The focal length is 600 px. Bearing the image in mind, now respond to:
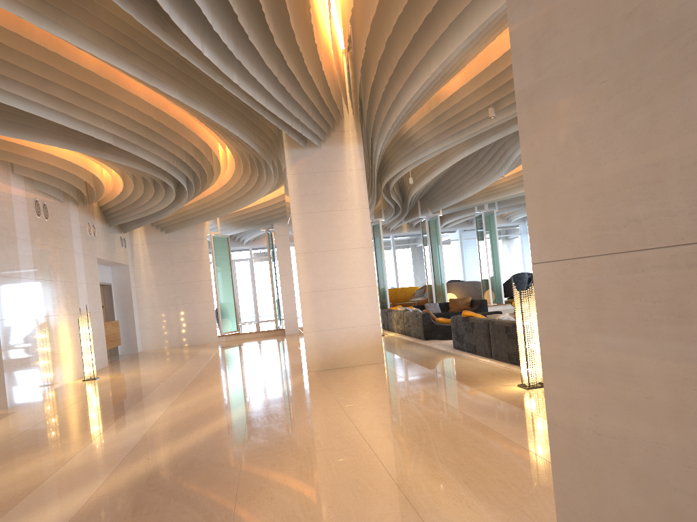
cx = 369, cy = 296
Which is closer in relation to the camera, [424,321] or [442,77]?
[442,77]

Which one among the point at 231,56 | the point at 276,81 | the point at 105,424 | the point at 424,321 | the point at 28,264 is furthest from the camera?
the point at 424,321

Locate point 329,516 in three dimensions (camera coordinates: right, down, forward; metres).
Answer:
(-0.22, 1.22, 3.33)

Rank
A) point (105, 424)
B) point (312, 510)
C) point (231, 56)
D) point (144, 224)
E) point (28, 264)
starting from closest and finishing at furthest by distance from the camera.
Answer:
1. point (312, 510)
2. point (231, 56)
3. point (105, 424)
4. point (28, 264)
5. point (144, 224)

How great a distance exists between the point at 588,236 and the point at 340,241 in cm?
863

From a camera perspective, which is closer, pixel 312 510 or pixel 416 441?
pixel 312 510

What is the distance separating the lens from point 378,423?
5448 mm

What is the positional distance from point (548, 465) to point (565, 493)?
9.13ft

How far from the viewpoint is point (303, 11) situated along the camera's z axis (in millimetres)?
7150

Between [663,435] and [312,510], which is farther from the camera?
[312,510]

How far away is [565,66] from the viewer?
1.06 meters

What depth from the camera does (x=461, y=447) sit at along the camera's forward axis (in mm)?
4410

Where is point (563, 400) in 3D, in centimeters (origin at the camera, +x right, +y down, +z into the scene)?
(38, 21, 119)

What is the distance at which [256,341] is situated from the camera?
17.4 meters

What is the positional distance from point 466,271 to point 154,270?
575 inches

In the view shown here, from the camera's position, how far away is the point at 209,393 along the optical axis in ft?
27.2

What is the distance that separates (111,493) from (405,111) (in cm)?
612

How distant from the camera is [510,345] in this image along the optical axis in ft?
26.2

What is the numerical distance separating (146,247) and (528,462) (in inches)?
660

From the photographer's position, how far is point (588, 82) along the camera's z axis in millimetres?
991

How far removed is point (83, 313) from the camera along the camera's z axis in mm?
11680

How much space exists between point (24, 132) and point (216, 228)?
13.1 meters

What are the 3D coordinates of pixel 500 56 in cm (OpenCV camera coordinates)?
(169, -308, 776)
